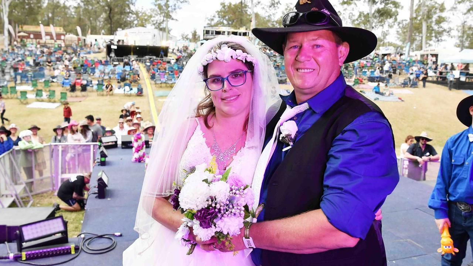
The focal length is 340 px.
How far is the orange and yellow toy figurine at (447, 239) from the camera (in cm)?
316.6
